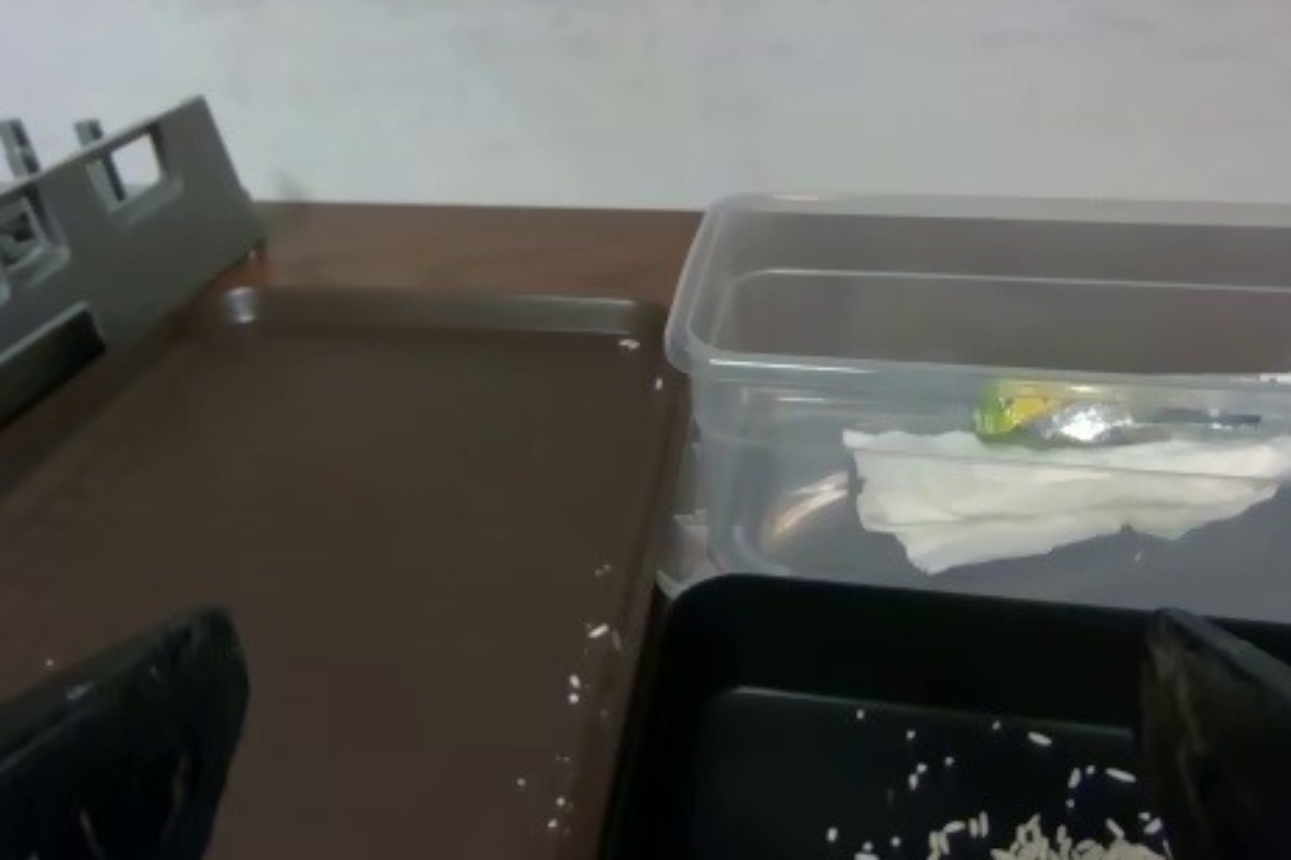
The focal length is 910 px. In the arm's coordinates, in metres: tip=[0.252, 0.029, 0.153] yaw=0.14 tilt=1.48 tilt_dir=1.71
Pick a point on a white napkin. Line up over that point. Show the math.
White napkin: at (977, 502)
Spot straight below the gripper: below the picture
Offset right in the picture ≈ 0.098 m
Offset up in the picture ≈ 0.190 m
Picture right, in the arm's axes = (cos(yaw), sin(yaw)) = (cos(0.14), sin(0.14)) = (0.990, 0.140)
Picture up, in the arm's axes = (-sin(yaw), cos(yaw)) = (-0.140, 0.990)
Move = offset right × picture right + offset up × picture up = 0.098 × (0.990, 0.140) + 0.190 × (-0.140, 0.990) = (0.070, 0.202) m
Target = tip + move = (0.252, 0.029) + (0.070, 0.202) = (0.322, 0.231) m
Distance to move = √(0.070² + 0.202²) = 0.214 m
Already lined up (within 0.02 m)? 0.214 ≥ 0.02, so no
